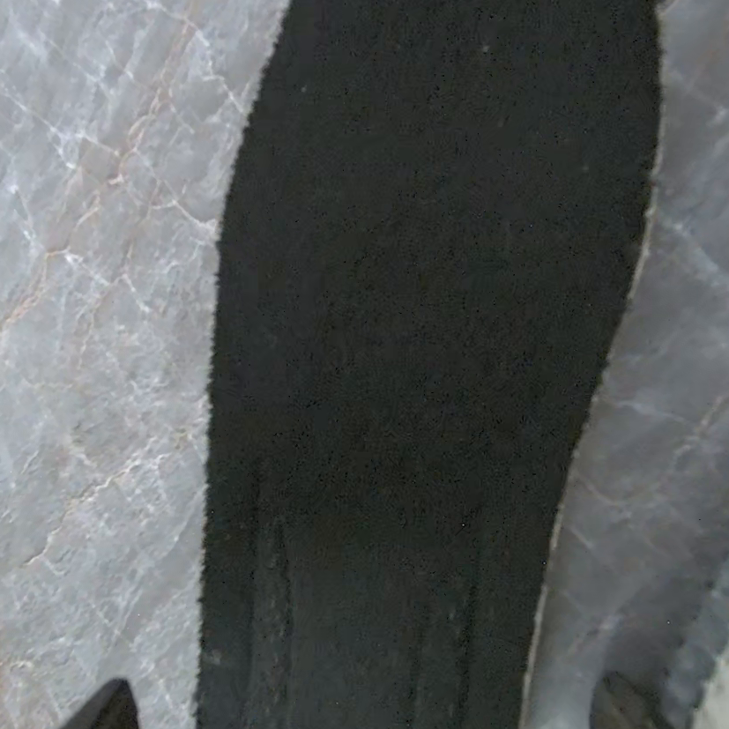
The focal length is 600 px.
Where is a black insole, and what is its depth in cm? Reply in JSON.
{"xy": [433, 234], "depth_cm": 10.2}
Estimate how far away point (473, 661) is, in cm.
10.2
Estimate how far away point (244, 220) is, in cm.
12.3
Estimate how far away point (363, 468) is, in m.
0.11
